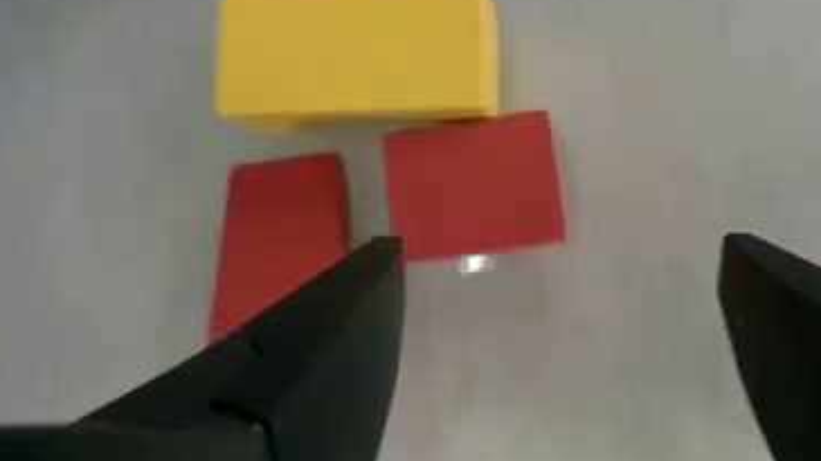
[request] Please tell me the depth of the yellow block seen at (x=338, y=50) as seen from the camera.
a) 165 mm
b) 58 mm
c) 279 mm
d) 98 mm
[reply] a)
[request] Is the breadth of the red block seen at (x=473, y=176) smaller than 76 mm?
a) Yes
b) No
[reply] a)
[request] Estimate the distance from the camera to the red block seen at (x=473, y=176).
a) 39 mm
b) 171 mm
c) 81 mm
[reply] b)
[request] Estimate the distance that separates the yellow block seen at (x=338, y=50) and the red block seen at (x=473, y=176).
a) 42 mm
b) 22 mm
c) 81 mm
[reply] a)
